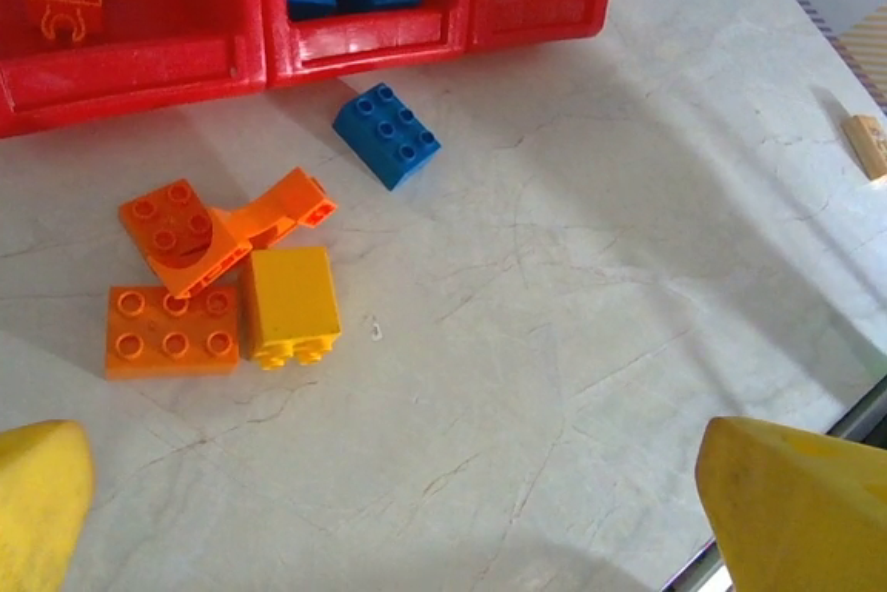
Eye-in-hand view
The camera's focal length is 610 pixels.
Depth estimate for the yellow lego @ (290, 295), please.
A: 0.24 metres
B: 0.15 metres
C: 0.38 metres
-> A
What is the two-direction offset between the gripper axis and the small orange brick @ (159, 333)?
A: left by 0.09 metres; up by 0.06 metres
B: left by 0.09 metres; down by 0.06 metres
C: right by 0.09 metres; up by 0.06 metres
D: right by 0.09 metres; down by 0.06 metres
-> B
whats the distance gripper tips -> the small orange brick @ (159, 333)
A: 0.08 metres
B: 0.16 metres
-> B
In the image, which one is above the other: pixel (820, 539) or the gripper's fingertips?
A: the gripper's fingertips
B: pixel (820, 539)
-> A
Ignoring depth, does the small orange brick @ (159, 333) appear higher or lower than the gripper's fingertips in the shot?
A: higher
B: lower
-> A
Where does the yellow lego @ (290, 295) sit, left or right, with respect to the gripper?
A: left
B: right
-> A
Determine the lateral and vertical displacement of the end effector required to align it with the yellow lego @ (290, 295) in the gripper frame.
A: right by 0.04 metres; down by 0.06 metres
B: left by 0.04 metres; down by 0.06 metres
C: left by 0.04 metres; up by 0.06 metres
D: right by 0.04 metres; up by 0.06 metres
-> B
